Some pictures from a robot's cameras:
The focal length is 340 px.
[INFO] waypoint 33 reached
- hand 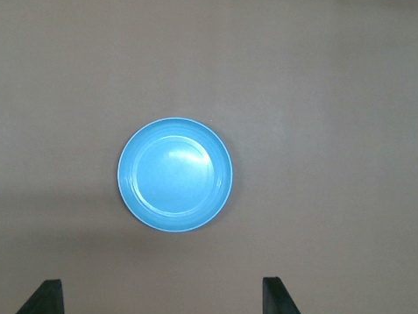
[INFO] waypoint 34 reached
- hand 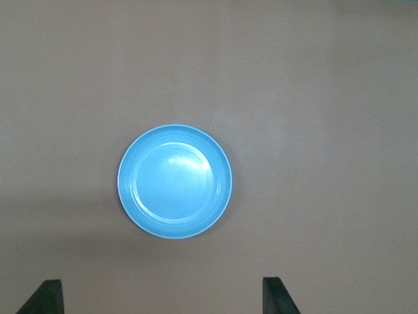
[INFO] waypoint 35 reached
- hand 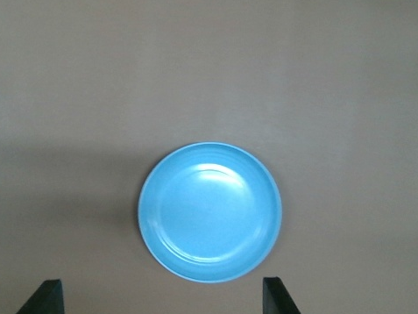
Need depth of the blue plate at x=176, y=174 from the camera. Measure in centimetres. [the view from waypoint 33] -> 59.9
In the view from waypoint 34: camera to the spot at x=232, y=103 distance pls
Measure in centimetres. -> 61.8
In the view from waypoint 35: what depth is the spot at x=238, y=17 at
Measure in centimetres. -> 48.9
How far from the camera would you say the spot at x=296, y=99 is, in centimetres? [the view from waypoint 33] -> 62.3
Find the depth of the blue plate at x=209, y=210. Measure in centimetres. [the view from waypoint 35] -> 48.9
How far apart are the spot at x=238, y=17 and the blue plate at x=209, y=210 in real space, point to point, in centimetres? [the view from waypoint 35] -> 28.1
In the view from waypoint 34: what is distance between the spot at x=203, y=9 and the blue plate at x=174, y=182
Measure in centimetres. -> 31.8
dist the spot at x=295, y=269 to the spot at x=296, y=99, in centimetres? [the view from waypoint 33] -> 30.6
